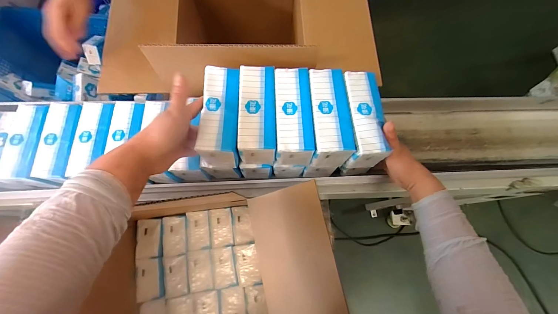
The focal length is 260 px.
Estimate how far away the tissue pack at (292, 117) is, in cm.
42.1
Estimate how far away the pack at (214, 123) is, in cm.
41.2
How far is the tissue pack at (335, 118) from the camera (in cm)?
42.3
